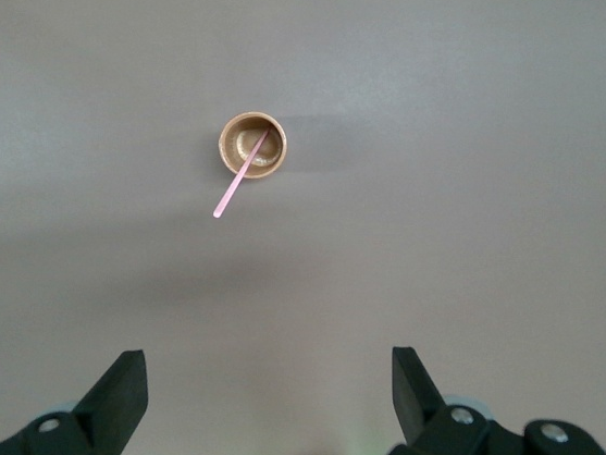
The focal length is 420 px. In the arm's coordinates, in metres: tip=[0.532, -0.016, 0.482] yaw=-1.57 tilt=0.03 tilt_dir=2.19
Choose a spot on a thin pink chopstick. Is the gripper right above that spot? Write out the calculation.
Thin pink chopstick: pixel (252, 155)
Where the gripper would land: (294, 200)
Offset right in the image ≈ -0.054 m
Offset up in the image ≈ 0.071 m
Image right, in the arm's axes = (cos(yaw), sin(yaw)) = (cos(-1.57), sin(-1.57)) = (0.001, -1.000)
Image up, in the arm's axes = (-sin(yaw), cos(yaw)) = (1.000, 0.001)
Move = offset right * image right + offset up * image up = -0.054 * (0.001, -1.000) + 0.071 * (1.000, 0.001) = (0.071, 0.054) m
New position = tip + move = (0.532, -0.016) + (0.071, 0.054) = (0.603, 0.038) m
Length of the move = sqrt(0.071^2 + 0.054^2) = 0.089 m
Lined up (within 0.02 m)? 0.089 >= 0.02, so no
